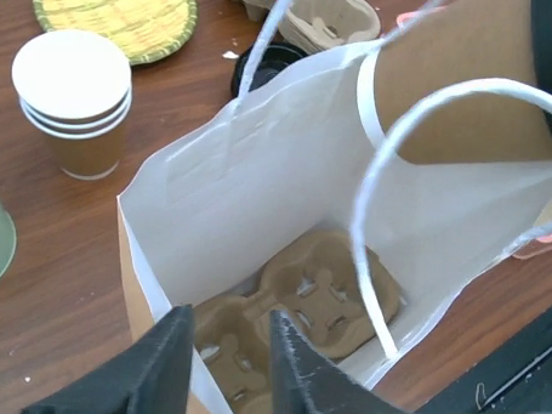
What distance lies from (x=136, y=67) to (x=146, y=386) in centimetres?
51.0

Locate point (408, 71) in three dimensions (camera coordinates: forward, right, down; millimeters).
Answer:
(206, 56, -57)

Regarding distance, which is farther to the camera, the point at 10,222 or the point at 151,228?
the point at 10,222

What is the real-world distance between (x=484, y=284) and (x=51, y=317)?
44.0 cm

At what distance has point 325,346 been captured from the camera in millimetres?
434

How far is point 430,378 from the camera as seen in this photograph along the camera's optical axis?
0.453 meters

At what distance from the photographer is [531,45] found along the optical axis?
162 mm

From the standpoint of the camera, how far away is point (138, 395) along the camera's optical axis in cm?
7.8

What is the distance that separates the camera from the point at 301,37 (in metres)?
0.535

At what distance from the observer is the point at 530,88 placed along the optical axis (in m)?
0.165

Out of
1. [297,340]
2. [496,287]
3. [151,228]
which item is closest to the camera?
[297,340]

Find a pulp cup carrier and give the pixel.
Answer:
[297, 310]

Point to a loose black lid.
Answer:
[267, 60]

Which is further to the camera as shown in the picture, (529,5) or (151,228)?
(151,228)

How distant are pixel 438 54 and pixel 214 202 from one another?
142 millimetres

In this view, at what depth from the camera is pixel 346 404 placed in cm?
7.5

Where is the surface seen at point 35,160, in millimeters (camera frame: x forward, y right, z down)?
(455, -235, -45)

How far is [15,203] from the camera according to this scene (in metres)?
0.431

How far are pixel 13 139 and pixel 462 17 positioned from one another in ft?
1.406
